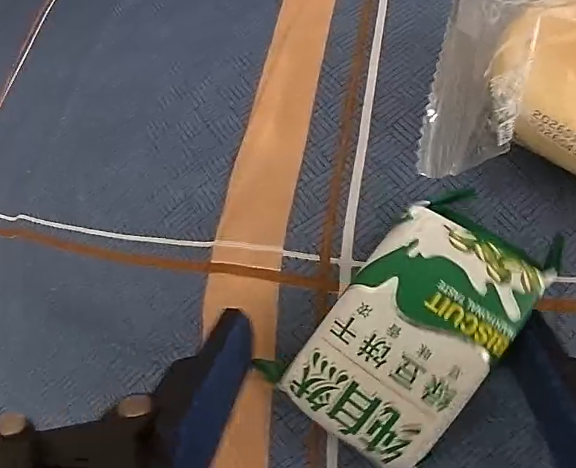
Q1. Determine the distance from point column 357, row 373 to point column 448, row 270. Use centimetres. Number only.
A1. 3.3

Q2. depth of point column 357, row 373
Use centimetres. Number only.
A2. 10.2

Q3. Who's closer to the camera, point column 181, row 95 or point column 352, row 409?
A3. point column 352, row 409

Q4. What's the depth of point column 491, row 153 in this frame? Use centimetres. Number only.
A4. 10.2

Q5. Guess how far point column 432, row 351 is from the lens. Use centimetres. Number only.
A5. 9.7

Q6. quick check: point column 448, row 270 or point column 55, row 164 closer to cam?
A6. point column 448, row 270

